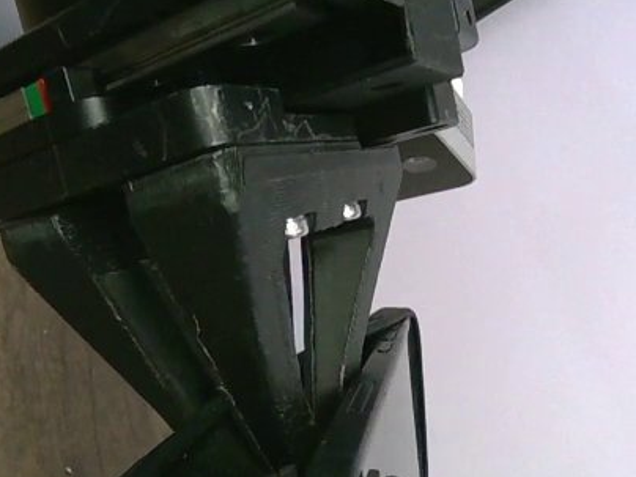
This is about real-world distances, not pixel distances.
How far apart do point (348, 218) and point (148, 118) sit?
0.046 metres

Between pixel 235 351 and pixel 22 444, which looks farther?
pixel 22 444

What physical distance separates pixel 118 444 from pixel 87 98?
344 millimetres

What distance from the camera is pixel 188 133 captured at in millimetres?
86

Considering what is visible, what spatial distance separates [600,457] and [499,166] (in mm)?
287

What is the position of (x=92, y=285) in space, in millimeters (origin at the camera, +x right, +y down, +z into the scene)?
(-39, 8, 107)

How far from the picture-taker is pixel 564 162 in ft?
1.909

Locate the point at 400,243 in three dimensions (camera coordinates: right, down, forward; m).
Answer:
(0.087, 0.005, 0.645)

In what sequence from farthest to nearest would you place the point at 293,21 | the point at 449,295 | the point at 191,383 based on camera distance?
the point at 449,295 → the point at 191,383 → the point at 293,21

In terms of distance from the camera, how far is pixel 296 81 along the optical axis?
0.100 m

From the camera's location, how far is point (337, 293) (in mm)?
133

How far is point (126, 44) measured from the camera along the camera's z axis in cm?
9.4

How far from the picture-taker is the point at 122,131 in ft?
0.301

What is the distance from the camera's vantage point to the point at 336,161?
0.114 meters

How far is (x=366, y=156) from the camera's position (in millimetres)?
126

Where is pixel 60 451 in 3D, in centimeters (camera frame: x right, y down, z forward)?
(-15.1, 12.4, 35.1)

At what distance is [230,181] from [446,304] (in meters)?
0.537

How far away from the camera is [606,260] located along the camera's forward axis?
538mm

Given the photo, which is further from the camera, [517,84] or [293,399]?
[517,84]

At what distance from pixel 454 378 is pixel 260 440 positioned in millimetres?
499

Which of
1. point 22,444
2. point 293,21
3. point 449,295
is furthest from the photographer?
point 449,295

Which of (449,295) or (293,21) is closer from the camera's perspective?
(293,21)

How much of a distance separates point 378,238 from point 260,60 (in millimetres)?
51
